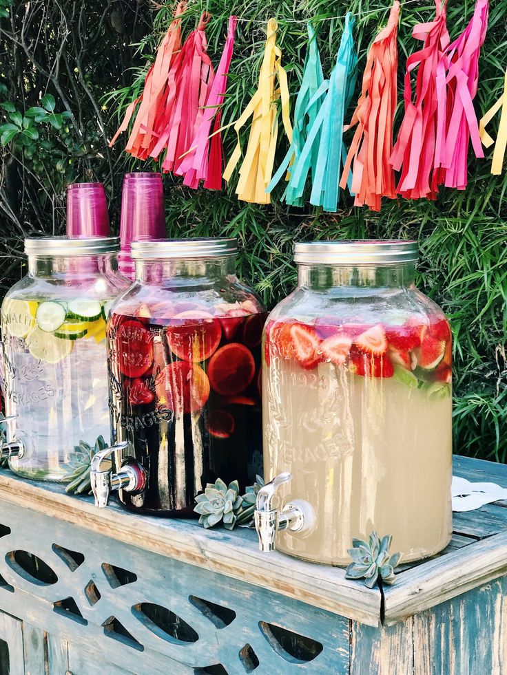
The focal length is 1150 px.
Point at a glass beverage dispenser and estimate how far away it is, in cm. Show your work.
Location: (355, 406)
Endpoints: (346, 563), (360, 241)
Span in the image = √((360 - 346)² + (563 - 241)²) = 322 px
Physical span ≈ 34.3 cm
Distance = focal length × physical span / span in the image = 1150 × 34.3 / 322 = 122.5 cm
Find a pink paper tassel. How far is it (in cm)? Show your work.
Location: (202, 142)
Endpoints: (196, 187), (233, 16)
Span in the image = √((233 - 196)² + (187 - 16)²) = 175 px
Physical span ≈ 26.1 cm
Distance = focal length × physical span / span in the image = 1150 × 26.1 / 175 = 171.5 cm
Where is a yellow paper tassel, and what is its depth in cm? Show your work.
Location: (262, 126)
Endpoints: (249, 200), (275, 21)
Span in the image = √((275 - 249)² + (200 - 21)²) = 181 px
Physical span ≈ 25.8 cm
Distance = focal length × physical span / span in the image = 1150 × 25.8 / 181 = 163.9 cm
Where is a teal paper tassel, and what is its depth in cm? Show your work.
Location: (329, 129)
Endpoints: (314, 204), (351, 14)
Span in the image = √((351 - 314)² + (204 - 14)²) = 194 px
Physical span ≈ 26.2 cm
Distance = focal length × physical span / span in the image = 1150 × 26.2 / 194 = 155.3 cm
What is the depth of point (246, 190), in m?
1.653
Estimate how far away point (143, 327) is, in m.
1.313
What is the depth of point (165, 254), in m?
1.323
